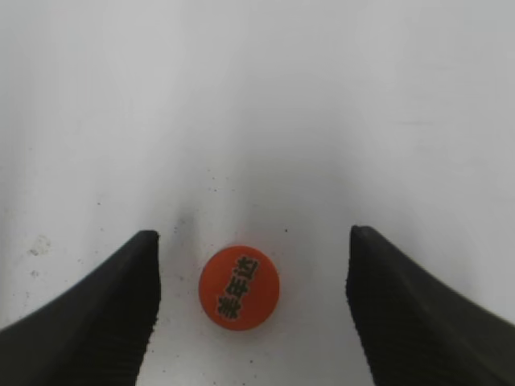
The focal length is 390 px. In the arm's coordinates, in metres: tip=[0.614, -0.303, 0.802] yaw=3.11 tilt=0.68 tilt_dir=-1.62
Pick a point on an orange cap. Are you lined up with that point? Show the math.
Orange cap: at (240, 286)
Spot straight below the gripper: (253, 264)
Gap right in the picture: about -0.005 m
Gap up in the picture: about -0.008 m
Picture right, in the arm's axes = (cos(yaw), sin(yaw)) = (cos(3.11), sin(3.11)) = (-1.000, 0.032)
Picture up, in the arm's axes = (-sin(yaw), cos(yaw)) = (-0.032, -1.000)
Move = gap right * picture right + gap up * picture up = -0.005 * (-1.000, 0.032) + (-0.008) * (-0.032, -1.000) = (0.005, 0.008) m
Target = tip + move = (0.614, -0.303) + (0.005, 0.008) = (0.619, -0.295) m
Distance to move = sqrt(0.005^2 + 0.008^2) = 0.009 m
Lined up (within 0.02 m)? 0.009 < 0.02, so yes
